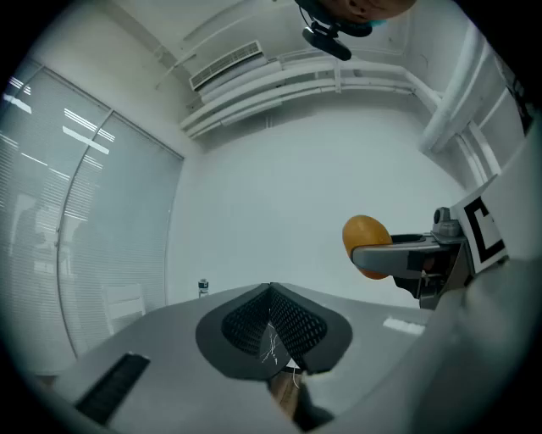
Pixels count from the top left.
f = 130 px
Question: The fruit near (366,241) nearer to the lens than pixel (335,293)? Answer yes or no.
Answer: Yes.

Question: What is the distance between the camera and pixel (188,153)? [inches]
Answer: 60.0 in, roughly.

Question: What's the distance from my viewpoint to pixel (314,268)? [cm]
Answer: The depth is 90.6 cm.

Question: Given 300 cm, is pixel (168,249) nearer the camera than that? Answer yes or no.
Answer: Yes.

